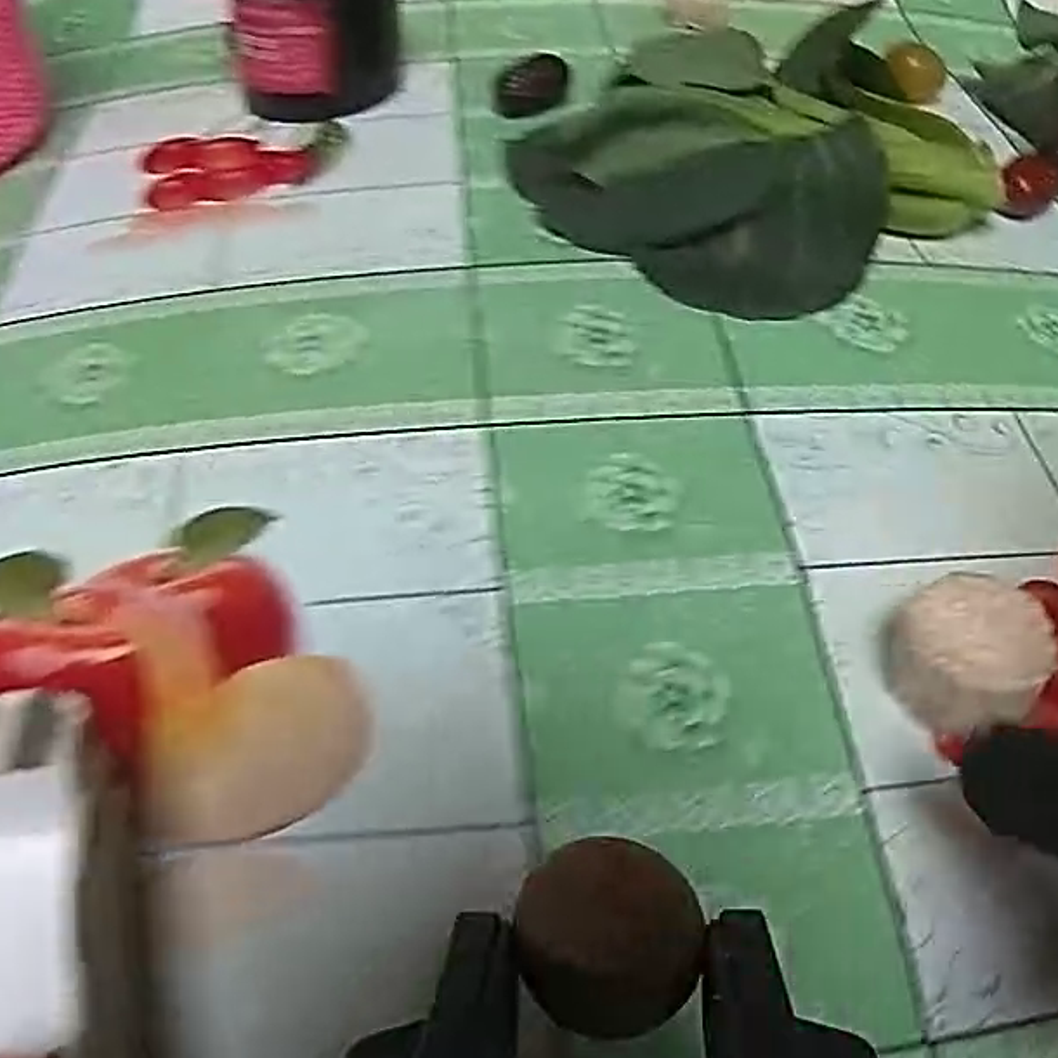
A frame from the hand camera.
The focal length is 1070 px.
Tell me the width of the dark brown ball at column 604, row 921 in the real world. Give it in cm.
2.1 centimeters
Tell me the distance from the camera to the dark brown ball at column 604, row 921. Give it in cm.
11.4 centimeters
